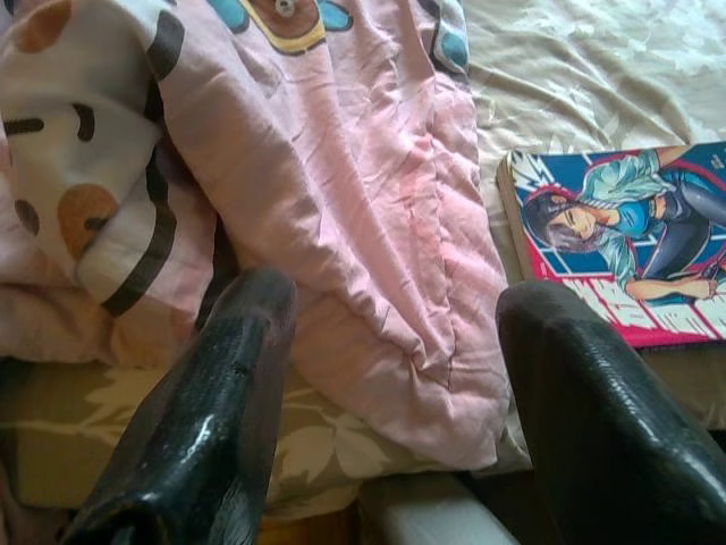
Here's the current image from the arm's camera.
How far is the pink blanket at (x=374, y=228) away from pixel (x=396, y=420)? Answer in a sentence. The segment joining the pink blanket at (x=374, y=228) and pixel (x=396, y=420) has a length of 11.8 centimetres.
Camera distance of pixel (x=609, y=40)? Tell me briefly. The camera is separated from pixel (x=609, y=40) by 42.4 centimetres.
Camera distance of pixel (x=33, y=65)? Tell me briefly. The distance between the lens and pixel (x=33, y=65) is 16.9 centimetres.
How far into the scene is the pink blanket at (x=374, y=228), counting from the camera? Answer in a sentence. The camera's distance to the pink blanket at (x=374, y=228) comes out to 29.0 centimetres.
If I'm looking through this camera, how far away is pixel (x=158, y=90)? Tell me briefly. Along the camera's viewing axis, pixel (x=158, y=90) is 20.2 centimetres out.
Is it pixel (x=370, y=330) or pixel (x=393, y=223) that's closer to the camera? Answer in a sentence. Between pixel (x=370, y=330) and pixel (x=393, y=223), the one more in the foreground is pixel (x=370, y=330).
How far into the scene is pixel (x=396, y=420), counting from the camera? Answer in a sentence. As far as I can tell, pixel (x=396, y=420) is 27.5 centimetres from the camera.
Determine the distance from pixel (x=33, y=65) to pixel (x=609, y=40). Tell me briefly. The Euclidean distance from pixel (x=33, y=65) to pixel (x=609, y=40) measures 45.9 centimetres.
